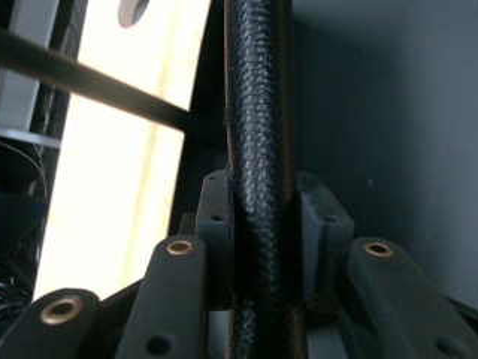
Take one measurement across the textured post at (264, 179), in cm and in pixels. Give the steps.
Physical size ≈ 1.8 cm
Edges: (230, 180), (293, 179)
Size in pixels = √((293 - 230)² + (180 - 179)²) = 63 px
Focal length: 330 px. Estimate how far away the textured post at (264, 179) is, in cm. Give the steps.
Distance = focal length · physical size / size in pixels = 330 · 1.8 / 63 = 9.4 cm
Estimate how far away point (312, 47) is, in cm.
17.7
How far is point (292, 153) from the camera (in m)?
0.096
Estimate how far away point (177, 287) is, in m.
0.060
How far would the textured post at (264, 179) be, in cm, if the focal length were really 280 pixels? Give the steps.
Distance = focal length · physical size / size in pixels = 280 · 1.8 / 63 = 8.0 cm
